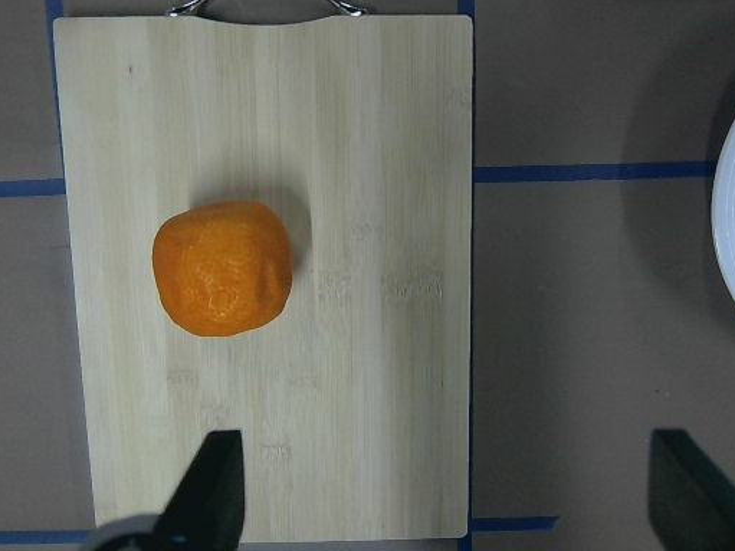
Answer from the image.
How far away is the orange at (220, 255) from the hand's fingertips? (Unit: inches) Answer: Around 8 in, I'd say.
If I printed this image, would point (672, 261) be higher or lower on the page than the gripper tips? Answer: Point (672, 261) is higher in the image.
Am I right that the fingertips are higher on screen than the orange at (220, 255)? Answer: No.
